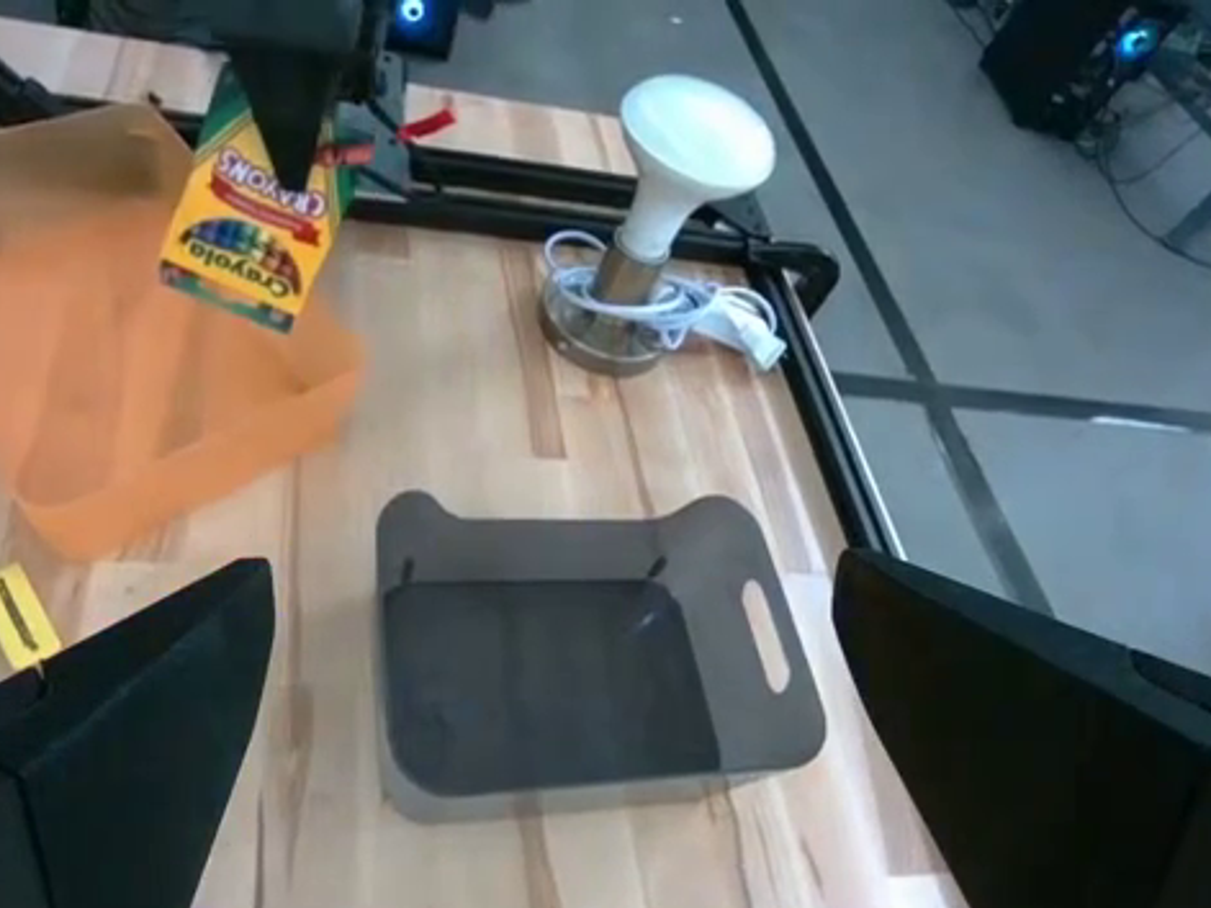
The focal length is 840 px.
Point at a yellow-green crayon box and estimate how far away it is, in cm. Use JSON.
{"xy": [248, 219], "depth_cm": 38.9}
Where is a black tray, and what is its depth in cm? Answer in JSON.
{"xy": [574, 654], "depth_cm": 45.0}
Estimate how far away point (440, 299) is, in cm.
58.0
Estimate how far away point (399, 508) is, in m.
0.39
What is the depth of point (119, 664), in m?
0.07
